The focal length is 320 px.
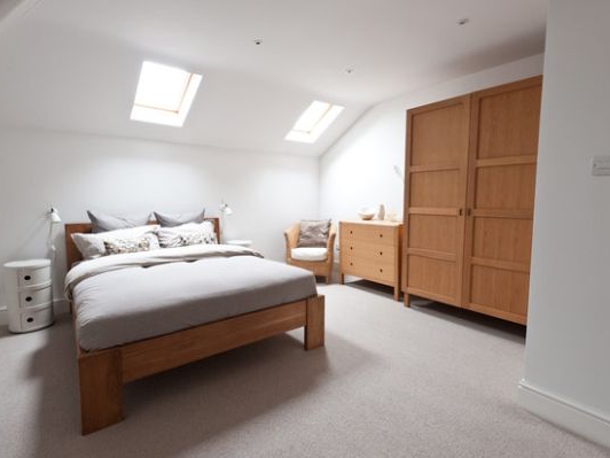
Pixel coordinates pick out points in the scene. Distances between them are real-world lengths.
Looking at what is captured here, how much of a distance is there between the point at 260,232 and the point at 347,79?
2.34 meters

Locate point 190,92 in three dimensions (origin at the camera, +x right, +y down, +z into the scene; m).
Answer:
(-1.23, -1.47, 3.45)

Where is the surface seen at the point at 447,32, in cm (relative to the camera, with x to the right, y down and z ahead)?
(113, -156, 260)

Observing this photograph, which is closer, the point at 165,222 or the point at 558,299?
the point at 558,299

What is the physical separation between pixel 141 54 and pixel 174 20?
62 centimetres

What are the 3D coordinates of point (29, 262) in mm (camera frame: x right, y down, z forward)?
(-2440, 294, 2785)

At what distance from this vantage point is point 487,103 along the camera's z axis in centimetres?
264

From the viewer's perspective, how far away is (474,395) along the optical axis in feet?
6.19

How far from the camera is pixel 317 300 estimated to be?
244 centimetres

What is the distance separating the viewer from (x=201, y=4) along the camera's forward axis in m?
2.13

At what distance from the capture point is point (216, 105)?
140 inches

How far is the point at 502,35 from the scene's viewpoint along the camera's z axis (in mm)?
2623

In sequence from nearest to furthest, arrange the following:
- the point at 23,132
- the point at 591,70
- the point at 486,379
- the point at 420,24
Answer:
the point at 591,70
the point at 486,379
the point at 420,24
the point at 23,132

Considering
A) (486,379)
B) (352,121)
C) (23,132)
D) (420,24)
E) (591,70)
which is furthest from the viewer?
(352,121)

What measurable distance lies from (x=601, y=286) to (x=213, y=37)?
2.92 m

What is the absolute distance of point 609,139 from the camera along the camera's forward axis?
1493mm

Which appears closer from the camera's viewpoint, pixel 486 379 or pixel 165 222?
pixel 486 379

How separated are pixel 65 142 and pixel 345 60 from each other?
2.89 m

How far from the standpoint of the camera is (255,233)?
4653 millimetres

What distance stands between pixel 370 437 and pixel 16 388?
209 cm

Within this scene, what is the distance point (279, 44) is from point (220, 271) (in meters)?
1.93

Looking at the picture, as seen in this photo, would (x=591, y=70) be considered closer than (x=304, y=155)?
Yes

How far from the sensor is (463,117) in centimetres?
279
